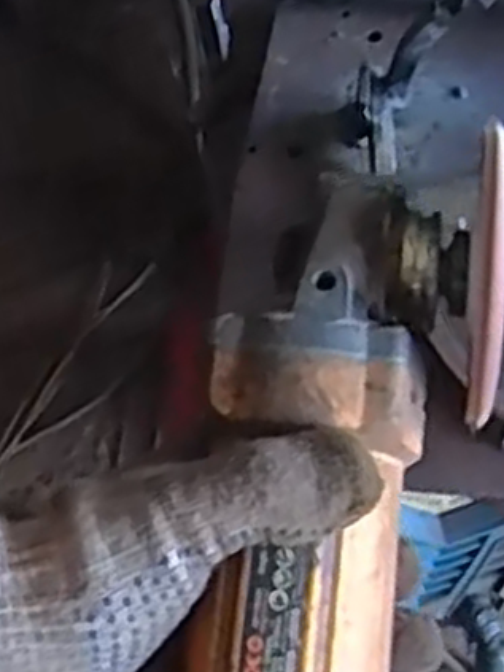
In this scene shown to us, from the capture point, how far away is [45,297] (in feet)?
4.838

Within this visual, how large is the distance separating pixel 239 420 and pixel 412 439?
55mm

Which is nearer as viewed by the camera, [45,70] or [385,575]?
[385,575]

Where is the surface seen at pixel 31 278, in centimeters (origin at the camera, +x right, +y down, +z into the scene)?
(-30.7, -8.0, 146.8)

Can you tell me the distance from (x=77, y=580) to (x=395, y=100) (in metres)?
0.272

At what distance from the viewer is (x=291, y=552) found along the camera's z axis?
12.51 inches

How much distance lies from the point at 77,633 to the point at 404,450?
0.113m

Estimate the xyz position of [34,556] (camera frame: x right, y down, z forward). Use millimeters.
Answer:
(-63, 64, 312)

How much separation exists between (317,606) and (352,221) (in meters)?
0.121

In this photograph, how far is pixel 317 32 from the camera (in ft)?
1.732

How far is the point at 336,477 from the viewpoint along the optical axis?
30.4 centimetres

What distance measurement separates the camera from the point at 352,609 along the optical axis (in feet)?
1.042

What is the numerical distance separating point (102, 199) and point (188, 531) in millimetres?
1178

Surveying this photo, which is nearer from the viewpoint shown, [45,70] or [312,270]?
[312,270]

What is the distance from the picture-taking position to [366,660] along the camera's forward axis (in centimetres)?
31.9

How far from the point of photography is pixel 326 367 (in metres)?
0.326

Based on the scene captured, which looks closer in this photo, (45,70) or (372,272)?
(372,272)

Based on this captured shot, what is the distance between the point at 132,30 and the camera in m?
1.411

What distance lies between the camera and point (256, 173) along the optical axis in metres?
0.498

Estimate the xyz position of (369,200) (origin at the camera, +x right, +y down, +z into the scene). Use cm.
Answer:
(3.9, -4.5, 35.0)

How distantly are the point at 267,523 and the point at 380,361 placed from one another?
0.204 feet
